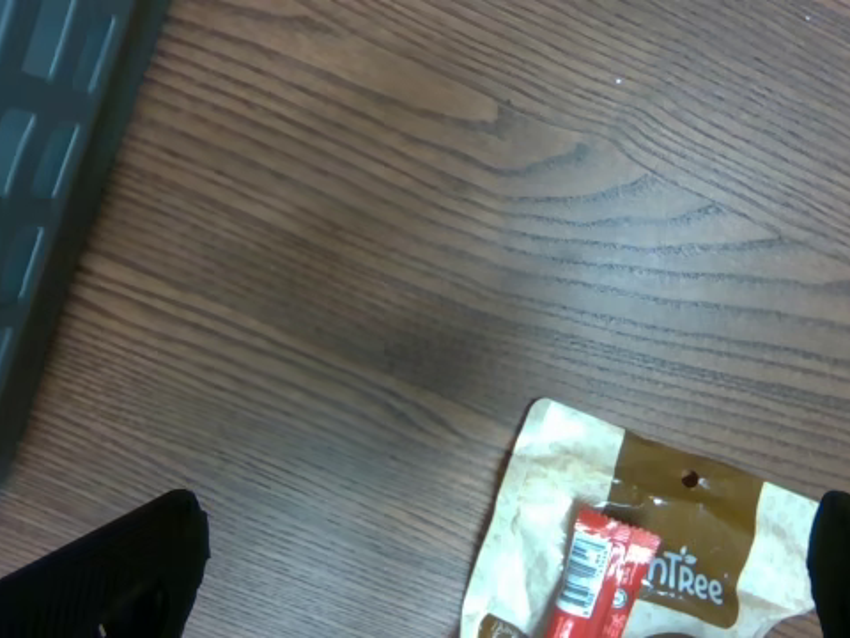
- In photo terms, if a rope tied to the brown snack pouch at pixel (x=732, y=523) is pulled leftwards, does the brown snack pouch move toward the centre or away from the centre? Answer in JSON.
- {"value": "toward the centre"}
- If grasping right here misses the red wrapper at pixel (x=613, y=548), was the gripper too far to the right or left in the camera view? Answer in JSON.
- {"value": "left"}
